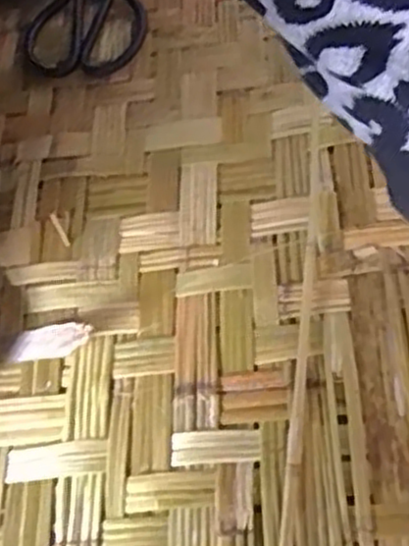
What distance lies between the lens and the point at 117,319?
47.1cm

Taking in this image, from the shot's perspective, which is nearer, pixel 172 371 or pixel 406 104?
pixel 406 104

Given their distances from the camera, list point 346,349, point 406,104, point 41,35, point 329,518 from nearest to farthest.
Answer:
1. point 406,104
2. point 329,518
3. point 346,349
4. point 41,35

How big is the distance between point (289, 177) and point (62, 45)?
9.34 inches

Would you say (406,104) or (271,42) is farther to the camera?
(271,42)

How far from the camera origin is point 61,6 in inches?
24.76

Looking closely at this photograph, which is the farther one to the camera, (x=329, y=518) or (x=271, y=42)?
(x=271, y=42)

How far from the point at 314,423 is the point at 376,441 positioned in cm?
3.4

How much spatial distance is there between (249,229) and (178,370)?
106 millimetres

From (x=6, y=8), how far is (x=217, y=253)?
1.046ft

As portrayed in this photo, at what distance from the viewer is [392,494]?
1.275 feet

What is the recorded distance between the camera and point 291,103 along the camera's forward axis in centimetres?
52.7

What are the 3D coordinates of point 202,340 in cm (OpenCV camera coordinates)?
(-0.1, 4.0, 45.3)

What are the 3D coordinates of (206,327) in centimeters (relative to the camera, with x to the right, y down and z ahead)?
(0.1, 3.3, 45.7)

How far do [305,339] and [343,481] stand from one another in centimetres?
8.4

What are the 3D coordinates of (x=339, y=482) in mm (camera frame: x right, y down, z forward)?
(71, 110, 395)

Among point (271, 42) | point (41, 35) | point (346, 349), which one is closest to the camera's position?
point (346, 349)

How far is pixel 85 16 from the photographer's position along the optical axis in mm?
619

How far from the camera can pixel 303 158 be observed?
50.5 centimetres

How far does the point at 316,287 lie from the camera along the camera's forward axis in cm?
45.4

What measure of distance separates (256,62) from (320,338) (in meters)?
0.231

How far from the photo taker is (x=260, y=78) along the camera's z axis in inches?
21.58

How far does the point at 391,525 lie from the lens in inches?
14.98
